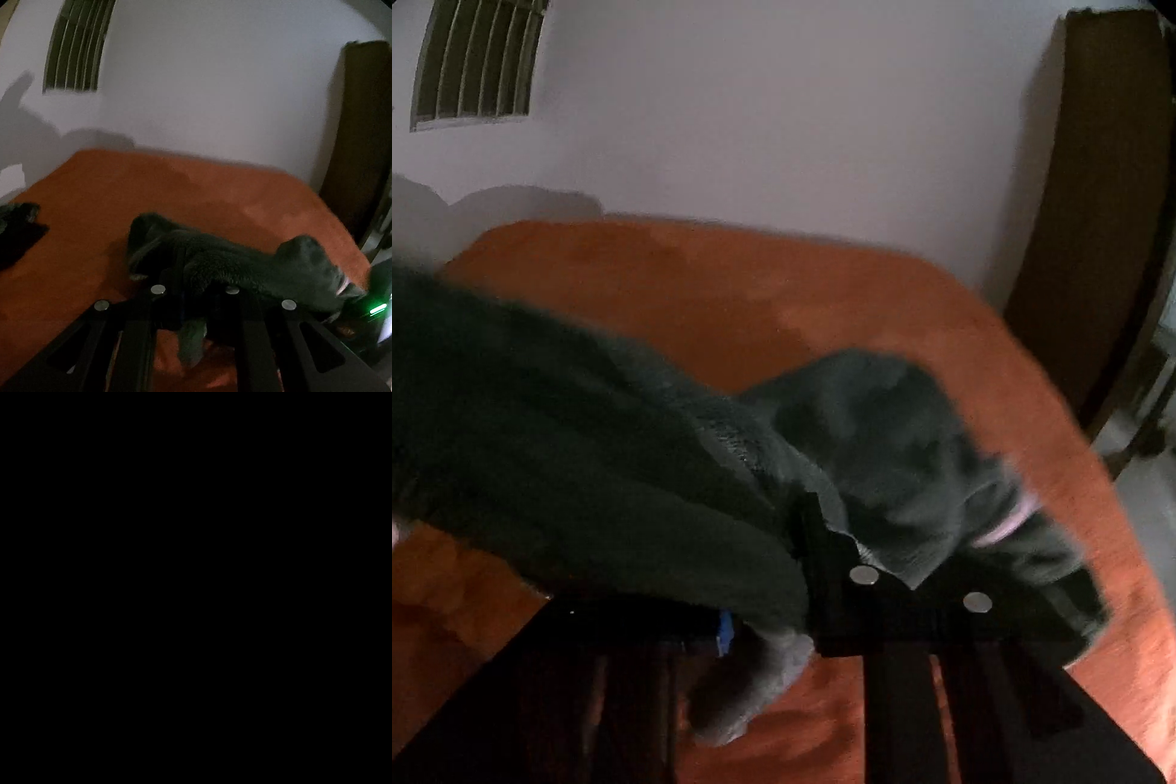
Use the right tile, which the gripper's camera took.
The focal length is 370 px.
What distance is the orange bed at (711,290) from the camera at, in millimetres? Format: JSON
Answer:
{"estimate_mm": 596}
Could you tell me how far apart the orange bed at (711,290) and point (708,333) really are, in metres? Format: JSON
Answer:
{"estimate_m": 0.147}
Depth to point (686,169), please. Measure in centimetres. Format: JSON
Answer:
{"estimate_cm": 103.0}
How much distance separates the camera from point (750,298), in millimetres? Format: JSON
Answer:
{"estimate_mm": 583}
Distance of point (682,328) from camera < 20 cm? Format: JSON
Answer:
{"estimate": false}
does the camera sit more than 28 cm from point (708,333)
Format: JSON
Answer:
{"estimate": true}
